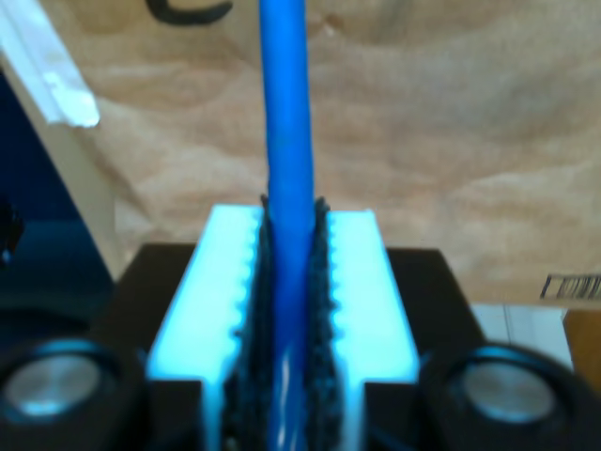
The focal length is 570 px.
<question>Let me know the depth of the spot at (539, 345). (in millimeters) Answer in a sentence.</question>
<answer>The spot at (539, 345) appears at a camera distance of 1806 mm.</answer>
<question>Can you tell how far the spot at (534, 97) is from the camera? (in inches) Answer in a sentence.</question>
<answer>Seen from the camera, the spot at (534, 97) lies at a depth of 15.6 in.</answer>
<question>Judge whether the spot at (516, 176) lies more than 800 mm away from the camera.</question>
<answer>nope</answer>
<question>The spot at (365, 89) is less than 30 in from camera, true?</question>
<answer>yep</answer>
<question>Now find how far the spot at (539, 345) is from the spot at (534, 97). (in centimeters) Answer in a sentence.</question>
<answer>The spot at (539, 345) lies at a distance from the spot at (534, 97) of about 159.2 cm.</answer>
